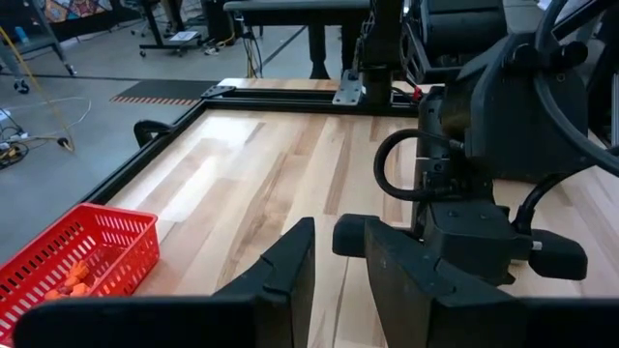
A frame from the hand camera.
Aligning the fingers with the red basket @ (103, 236), as seen in the wrist camera, takes a vertical move of 14.0 cm down.
From the hand's current position, the red basket @ (103, 236) is to the left.
The approach depth from the fingertips to the red basket @ (103, 236) is about 23.0 cm.
